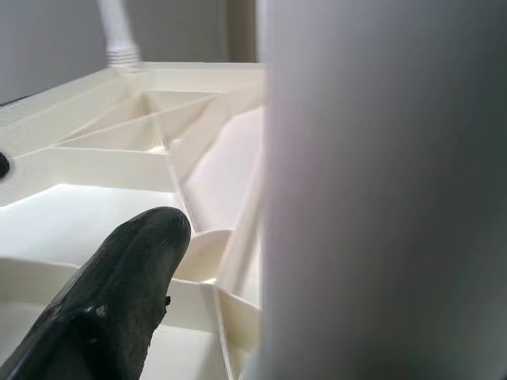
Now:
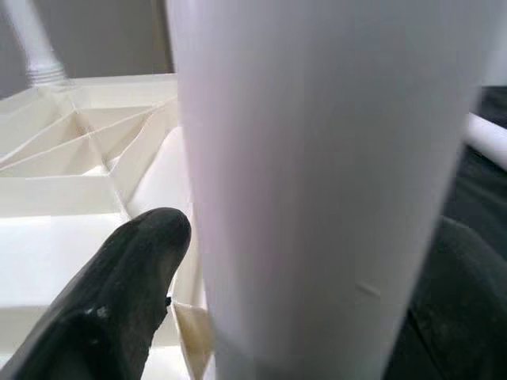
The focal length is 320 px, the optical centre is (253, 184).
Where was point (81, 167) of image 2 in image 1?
[144, 144]
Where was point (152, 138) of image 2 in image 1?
[212, 124]
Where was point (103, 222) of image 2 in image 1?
[156, 199]
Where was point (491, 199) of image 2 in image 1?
out of view
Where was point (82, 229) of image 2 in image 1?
[138, 203]
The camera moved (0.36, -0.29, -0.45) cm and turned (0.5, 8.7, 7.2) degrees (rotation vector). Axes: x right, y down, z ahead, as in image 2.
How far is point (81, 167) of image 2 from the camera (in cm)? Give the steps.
In image 1: (144, 144)
Lens distortion: small
With the camera's turn undone = (144, 144) rotated by (-0.5, -8.7, -7.2) degrees = (82, 162)
Parallax in y = 162 - 167 = -5 px, too small to triangulate
Depth by eye: about 25.9 cm
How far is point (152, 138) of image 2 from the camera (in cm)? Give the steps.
In image 1: (212, 124)
Lens distortion: small
With the camera's turn undone = (212, 124) rotated by (-0.5, -8.7, -7.2) degrees = (154, 134)
Parallax in y = 134 - 138 = -4 px, too small to triangulate
Depth by eye: about 28.1 cm
